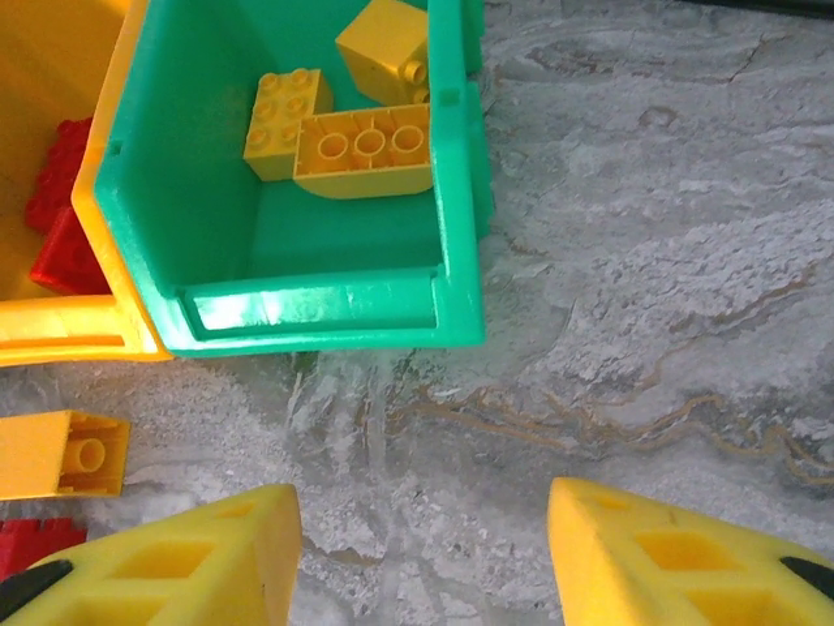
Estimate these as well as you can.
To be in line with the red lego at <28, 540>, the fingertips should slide 0.146m to the left.
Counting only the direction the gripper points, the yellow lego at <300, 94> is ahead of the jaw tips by 0.188m.
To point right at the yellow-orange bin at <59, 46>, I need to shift 0.187m to the left and 0.086m up.
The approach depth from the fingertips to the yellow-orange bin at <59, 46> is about 0.227m.
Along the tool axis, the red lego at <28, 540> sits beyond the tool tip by 0.065m.
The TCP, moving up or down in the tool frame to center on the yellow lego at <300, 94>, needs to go 0.063m up.
